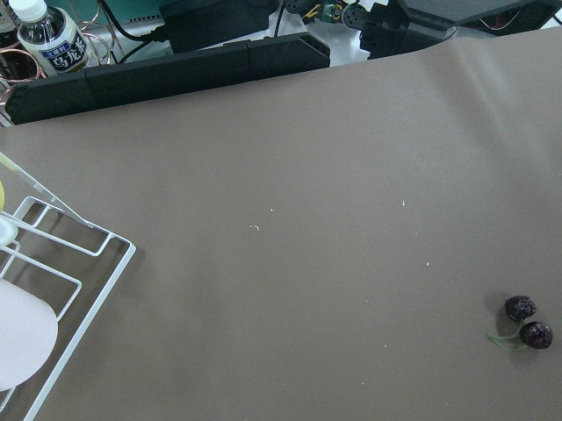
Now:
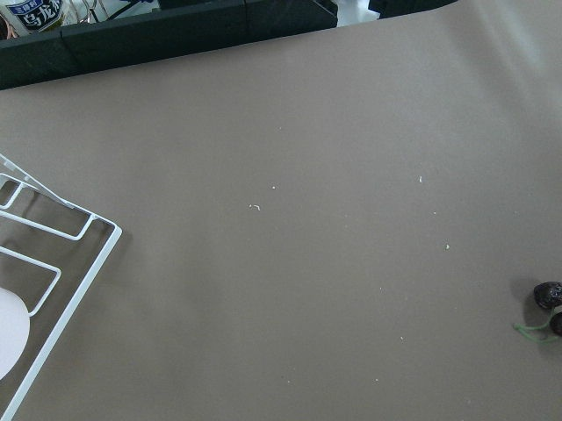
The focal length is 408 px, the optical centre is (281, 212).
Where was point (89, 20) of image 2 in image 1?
[108, 61]
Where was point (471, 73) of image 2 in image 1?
[450, 108]
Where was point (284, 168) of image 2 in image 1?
[281, 193]
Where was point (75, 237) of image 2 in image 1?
[95, 253]
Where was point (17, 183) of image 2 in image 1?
[43, 205]
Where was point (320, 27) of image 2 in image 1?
[314, 67]
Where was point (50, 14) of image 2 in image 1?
[76, 57]
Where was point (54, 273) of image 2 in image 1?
[76, 284]
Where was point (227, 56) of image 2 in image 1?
[232, 93]
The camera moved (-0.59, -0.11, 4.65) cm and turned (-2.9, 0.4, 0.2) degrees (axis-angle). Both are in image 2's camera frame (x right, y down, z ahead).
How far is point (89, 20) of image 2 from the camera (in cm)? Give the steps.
In image 1: (108, 61)
Lens distortion: small
Corrected for the turn = (108, 61) rotated by (2.9, -0.4, -0.2) degrees = (100, 37)
Disparity in y = 37 − 20 = 17 px
Pixels from centre = 37 − 212 = -175 px
Depth = (focal length × move down − pixels from centre × move ahead) ÷ disparity = (408 × (-0.11) − (-175) × 4.65) ÷ 17 = (-44.88 − (-813.75)) ÷ 17 = 768.87 ÷ 17 = 45.2 cm
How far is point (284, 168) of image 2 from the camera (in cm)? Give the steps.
In image 1: (281, 193)
Lens distortion: small
Corrected for the turn = (281, 193) rotated by (2.9, -0.4, -0.2) degrees = (278, 172)
Disparity in x = 278 − 284 = -6 px, too small to triangulate
Depth by eye ≈ 40.4 cm
